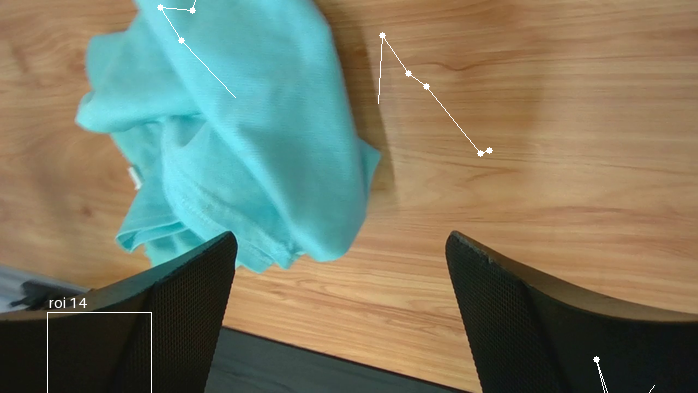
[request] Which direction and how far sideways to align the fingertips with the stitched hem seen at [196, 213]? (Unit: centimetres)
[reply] 10 cm to the left, roughly.
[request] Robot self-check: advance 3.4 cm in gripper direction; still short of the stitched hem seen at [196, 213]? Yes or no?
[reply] yes
